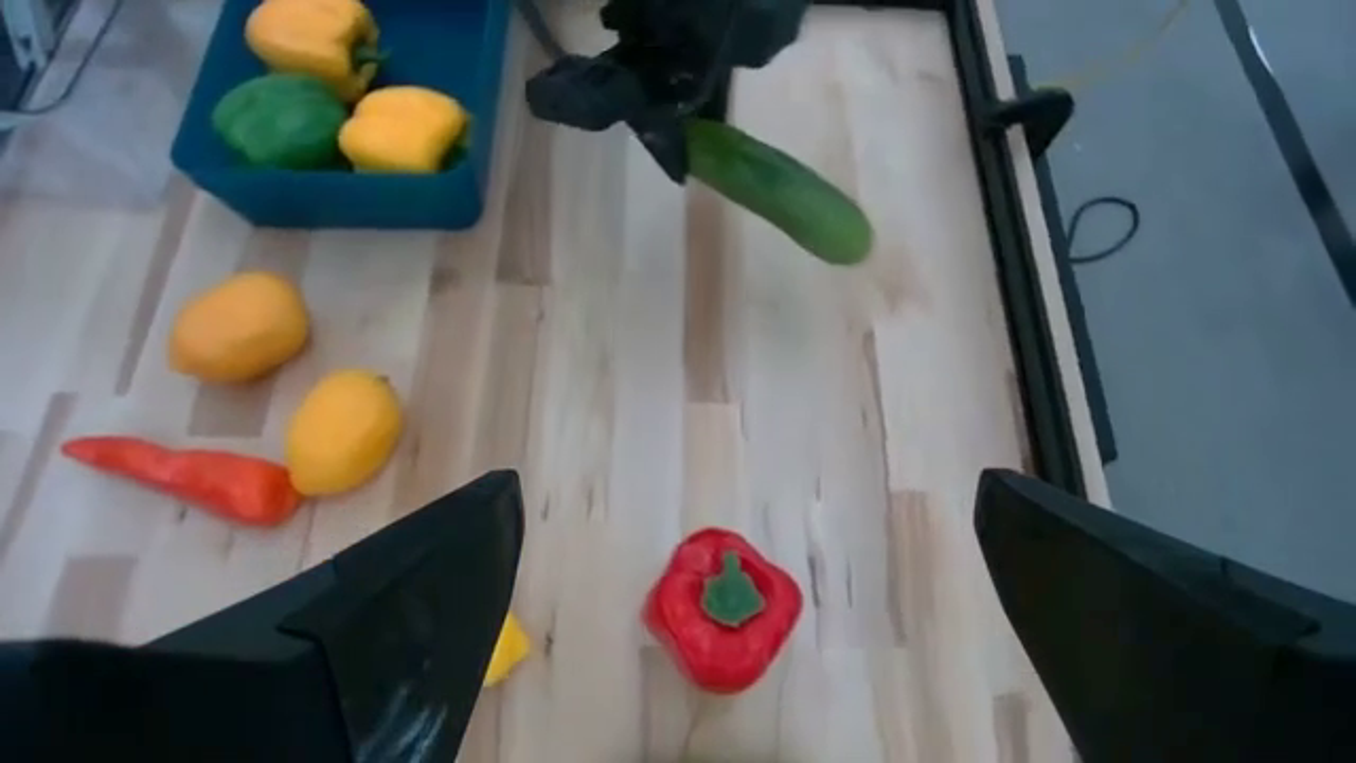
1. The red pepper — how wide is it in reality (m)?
approximately 0.067 m
